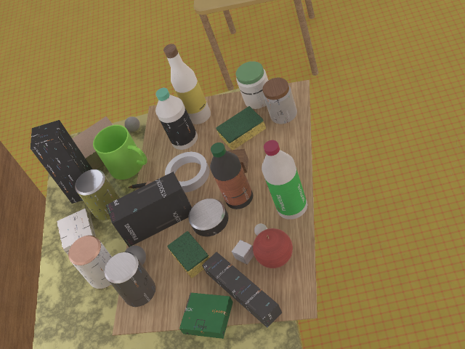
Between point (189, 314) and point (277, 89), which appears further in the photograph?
point (277, 89)

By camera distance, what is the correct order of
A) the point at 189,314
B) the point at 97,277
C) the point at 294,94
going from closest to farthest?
the point at 189,314, the point at 97,277, the point at 294,94

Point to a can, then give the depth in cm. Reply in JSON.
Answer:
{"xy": [130, 279], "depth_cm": 141.5}

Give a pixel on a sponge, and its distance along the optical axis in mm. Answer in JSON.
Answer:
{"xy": [189, 254], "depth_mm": 1500}

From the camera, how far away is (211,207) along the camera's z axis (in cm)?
156.0

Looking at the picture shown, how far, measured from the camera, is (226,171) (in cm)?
148.6

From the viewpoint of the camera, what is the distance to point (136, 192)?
1.562 meters

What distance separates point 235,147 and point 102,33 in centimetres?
218.5

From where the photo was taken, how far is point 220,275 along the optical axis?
144.1 cm

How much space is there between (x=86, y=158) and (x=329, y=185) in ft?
3.853

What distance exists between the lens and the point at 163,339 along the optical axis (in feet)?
4.699

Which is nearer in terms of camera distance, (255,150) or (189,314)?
(189,314)

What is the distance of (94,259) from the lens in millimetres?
1474

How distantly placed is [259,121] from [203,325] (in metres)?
0.528

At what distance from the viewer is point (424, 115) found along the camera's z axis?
108.15 inches

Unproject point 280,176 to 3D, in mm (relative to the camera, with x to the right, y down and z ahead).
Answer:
(95, 4, 1414)

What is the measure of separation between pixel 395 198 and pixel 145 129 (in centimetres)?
110.8

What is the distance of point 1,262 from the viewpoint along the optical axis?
174.2 centimetres

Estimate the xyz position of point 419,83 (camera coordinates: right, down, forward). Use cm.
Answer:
(75.8, -36.6, 285.6)
